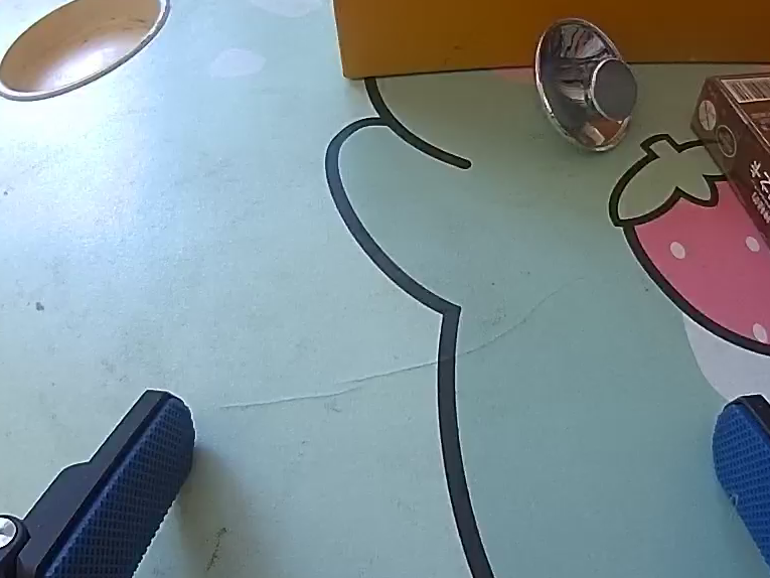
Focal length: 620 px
(1) the shiny silver holder at [586, 83] broader than 8 cm
Solution: no
(2) Compute the depth of the shiny silver holder at [586, 83] in camera coordinates. Answer in centimetres. Just the number.
Solution: 14.9
